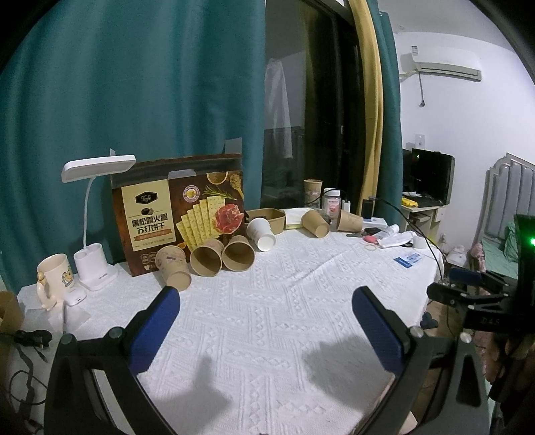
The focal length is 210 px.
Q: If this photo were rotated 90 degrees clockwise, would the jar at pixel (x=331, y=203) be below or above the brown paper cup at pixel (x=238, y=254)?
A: below
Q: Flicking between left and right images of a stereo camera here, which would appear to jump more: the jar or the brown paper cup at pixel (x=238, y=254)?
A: the brown paper cup
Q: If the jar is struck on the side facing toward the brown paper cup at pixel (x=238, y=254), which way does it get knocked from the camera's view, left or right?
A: right
